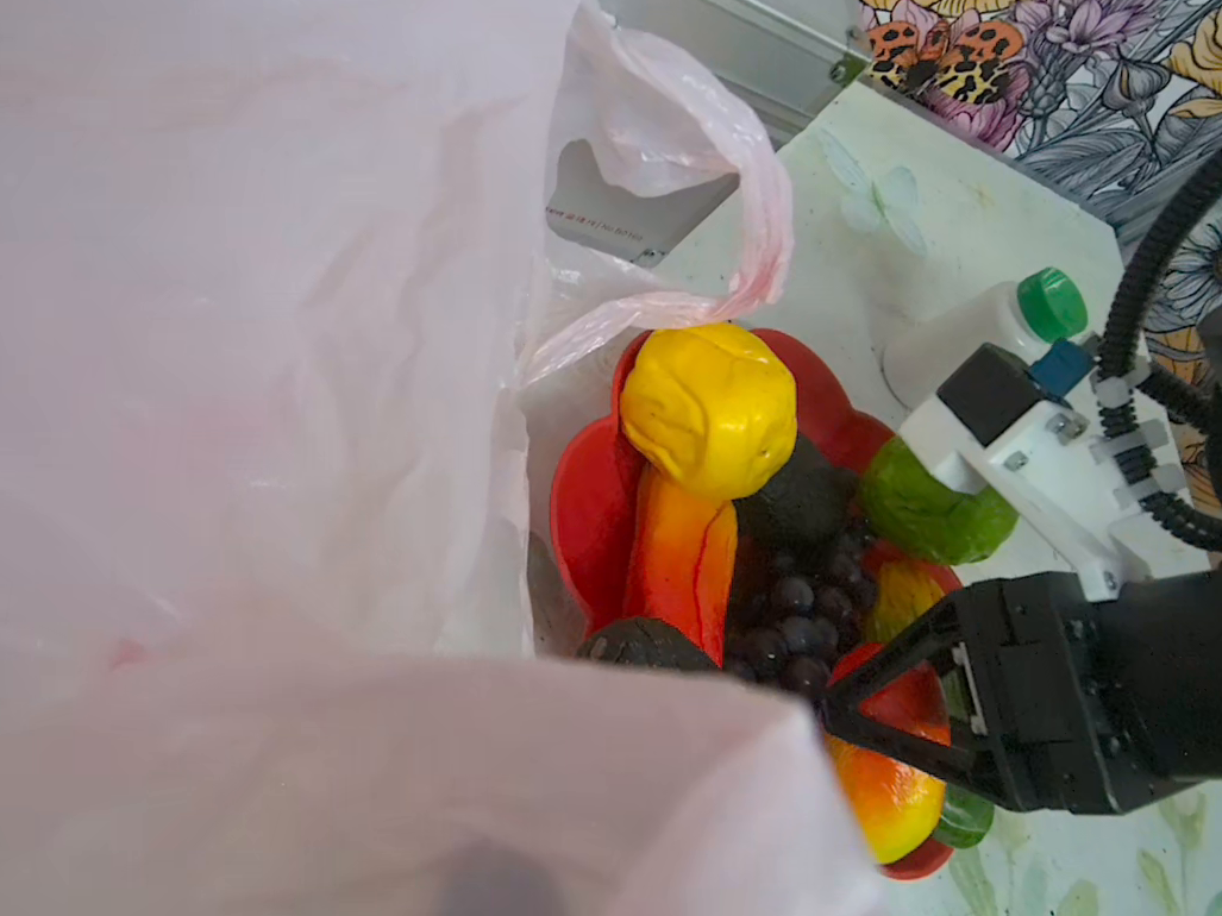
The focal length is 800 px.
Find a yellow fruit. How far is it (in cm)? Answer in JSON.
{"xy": [708, 408], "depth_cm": 35.1}
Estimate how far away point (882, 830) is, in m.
0.321
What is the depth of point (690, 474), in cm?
35.8
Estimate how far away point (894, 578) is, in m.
0.412
